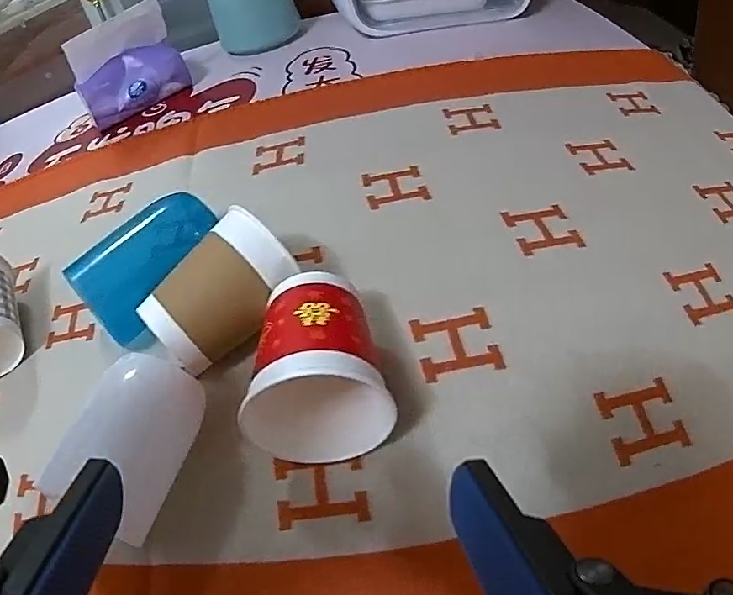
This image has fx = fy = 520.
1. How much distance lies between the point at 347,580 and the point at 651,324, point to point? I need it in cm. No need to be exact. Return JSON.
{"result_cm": 22}
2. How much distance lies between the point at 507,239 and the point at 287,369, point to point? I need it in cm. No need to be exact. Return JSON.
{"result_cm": 19}
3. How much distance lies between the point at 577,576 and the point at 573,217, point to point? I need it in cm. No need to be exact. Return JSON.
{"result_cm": 30}
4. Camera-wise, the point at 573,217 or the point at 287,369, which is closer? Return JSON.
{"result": "point at 287,369"}
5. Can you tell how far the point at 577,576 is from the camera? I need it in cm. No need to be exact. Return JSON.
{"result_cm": 8}
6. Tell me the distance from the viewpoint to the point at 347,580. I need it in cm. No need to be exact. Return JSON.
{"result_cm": 21}
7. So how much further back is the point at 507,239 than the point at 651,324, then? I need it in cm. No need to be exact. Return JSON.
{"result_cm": 6}
